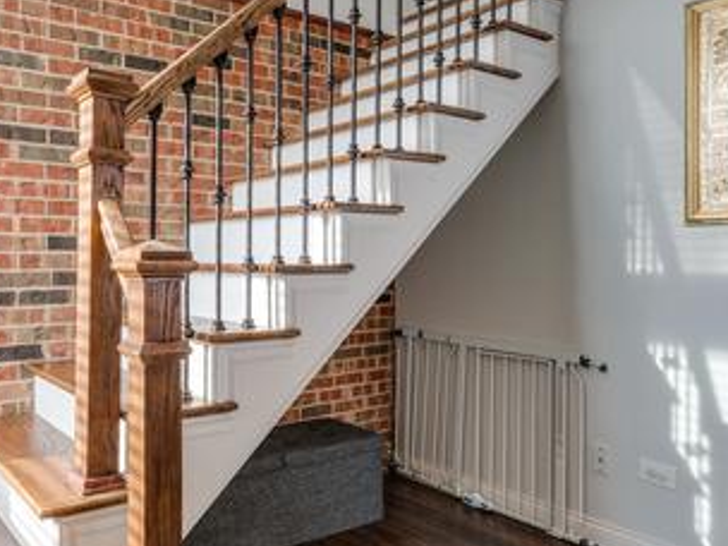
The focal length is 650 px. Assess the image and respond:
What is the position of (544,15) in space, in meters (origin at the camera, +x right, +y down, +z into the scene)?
(0.80, -1.21, 3.22)

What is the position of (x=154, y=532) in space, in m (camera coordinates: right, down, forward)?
(-0.51, 0.63, 1.51)

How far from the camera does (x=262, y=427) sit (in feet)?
6.66

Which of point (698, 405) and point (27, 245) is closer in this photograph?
point (27, 245)

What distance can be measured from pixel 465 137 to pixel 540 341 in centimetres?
114

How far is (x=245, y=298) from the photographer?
217cm

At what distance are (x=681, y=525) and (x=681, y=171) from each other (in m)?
1.42

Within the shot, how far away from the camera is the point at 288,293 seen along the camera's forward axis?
208 cm

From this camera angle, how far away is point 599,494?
317cm

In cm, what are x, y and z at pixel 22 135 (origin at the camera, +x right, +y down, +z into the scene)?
(-136, -55, 234)

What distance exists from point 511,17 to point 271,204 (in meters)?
1.49

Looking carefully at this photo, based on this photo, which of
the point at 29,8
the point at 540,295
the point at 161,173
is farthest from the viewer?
the point at 540,295

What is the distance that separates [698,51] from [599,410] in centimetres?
155

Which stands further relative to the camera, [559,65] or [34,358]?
[559,65]

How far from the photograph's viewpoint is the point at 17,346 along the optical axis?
2.37 m

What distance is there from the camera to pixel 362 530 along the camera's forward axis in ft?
10.4

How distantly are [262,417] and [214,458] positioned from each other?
205mm

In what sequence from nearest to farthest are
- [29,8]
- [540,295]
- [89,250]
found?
[89,250]
[29,8]
[540,295]

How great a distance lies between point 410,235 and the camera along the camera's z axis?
2.54 m

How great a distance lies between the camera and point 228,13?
3074 mm

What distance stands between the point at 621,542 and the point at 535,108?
1.99 meters

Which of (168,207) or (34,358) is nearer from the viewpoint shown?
(34,358)

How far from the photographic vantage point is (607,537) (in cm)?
314
